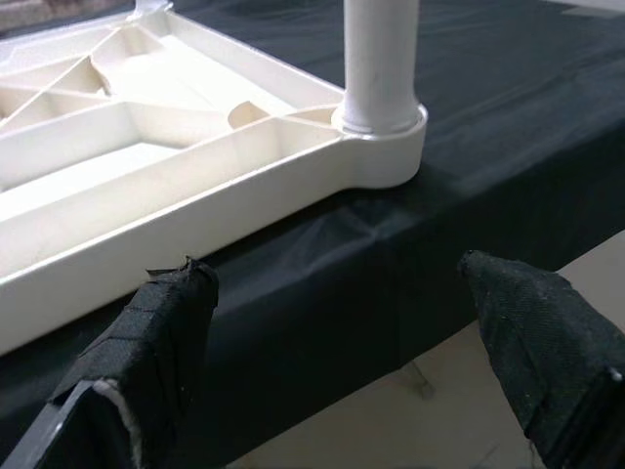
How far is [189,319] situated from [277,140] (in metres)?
0.17

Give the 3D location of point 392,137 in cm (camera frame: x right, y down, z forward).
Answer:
(4.1, -5.3, 21.1)

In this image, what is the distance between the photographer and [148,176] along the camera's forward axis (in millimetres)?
202

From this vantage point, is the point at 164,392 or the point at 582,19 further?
the point at 582,19

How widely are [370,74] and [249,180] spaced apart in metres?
0.08

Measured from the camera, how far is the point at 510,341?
0.264ft

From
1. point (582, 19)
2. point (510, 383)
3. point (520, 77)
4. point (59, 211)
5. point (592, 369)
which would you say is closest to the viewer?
point (592, 369)

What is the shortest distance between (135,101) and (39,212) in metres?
0.12

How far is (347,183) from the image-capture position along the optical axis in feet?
0.74

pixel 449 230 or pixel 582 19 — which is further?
pixel 582 19

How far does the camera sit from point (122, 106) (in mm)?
272

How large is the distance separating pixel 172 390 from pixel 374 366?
178mm

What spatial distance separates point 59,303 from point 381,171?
0.17 metres

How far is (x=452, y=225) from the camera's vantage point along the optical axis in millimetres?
216

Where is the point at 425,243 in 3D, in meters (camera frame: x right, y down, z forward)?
(0.058, 0.004, 0.212)

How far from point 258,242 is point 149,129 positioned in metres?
0.14

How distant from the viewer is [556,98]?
29.2 centimetres

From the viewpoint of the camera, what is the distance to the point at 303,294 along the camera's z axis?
18.7 cm

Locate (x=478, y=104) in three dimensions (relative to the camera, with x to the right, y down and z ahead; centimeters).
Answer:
(12.1, -9.9, 29.5)

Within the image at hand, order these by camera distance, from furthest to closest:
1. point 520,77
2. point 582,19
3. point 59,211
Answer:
point 582,19, point 520,77, point 59,211

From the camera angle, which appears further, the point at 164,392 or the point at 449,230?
the point at 449,230

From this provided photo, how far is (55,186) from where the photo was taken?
252mm

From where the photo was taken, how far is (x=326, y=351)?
208 millimetres
